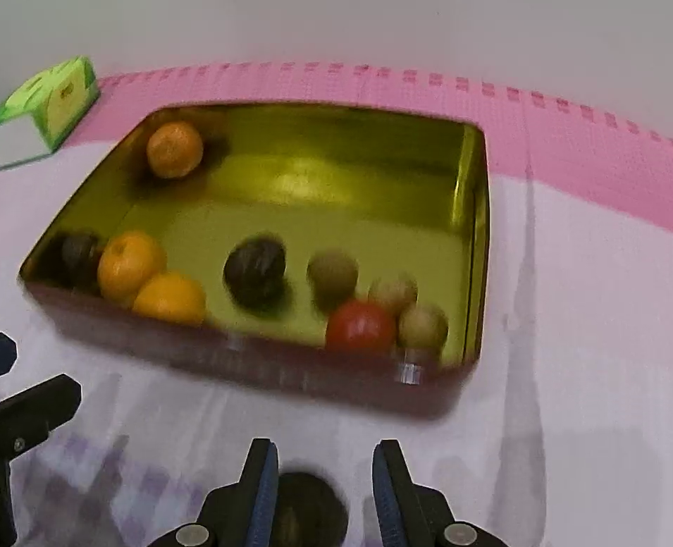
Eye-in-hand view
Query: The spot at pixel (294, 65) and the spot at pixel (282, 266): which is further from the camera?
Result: spot at pixel (294, 65)
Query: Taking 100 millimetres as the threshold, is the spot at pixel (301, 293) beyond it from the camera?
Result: yes
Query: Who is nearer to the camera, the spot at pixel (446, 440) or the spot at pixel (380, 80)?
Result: spot at pixel (446, 440)
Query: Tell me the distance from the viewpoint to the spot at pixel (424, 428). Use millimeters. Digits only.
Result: 183
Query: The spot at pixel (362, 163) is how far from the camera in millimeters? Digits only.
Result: 303
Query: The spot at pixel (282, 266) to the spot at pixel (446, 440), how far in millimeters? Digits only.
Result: 118
